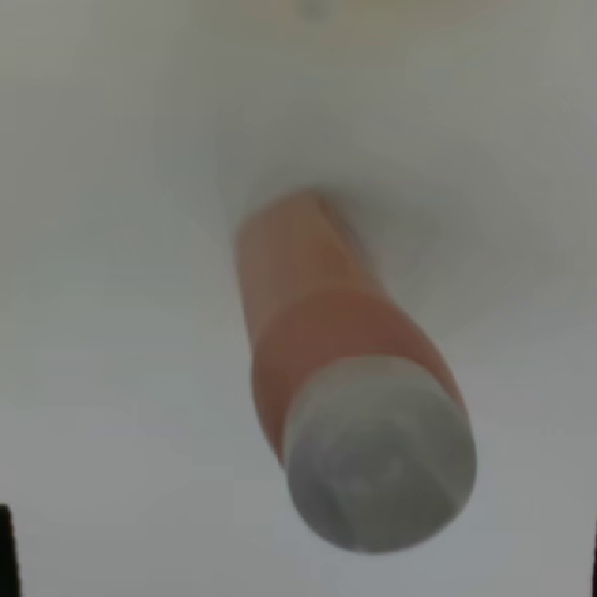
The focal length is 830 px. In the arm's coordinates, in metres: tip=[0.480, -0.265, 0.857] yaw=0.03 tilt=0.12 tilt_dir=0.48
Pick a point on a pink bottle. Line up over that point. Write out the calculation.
Pink bottle: at (353, 395)
Where the gripper would land: (224, 277)
Offset right in the image ≈ 0.012 m
Offset up in the image ≈ 0.012 m (measured parallel to the ground, though from here the point appears below the landing spot)
Image right, in the arm's axes = (cos(yaw), sin(yaw)) = (cos(0.03), sin(0.03)) = (1.000, 0.030)
Image up, in the arm's axes = (-sin(yaw), cos(yaw)) = (-0.030, 1.000)
Move = offset right × image right + offset up × image up = 0.012 × (1.000, 0.030) + 0.012 × (-0.030, 1.000) = (0.012, 0.012) m
New position = tip + move = (0.480, -0.265) + (0.012, 0.012) = (0.492, -0.253) m
Distance to move = √(0.012² + 0.012²) = 0.017 m
Lined up before the move (within 0.02 m)? 0.017 < 0.02, so yes
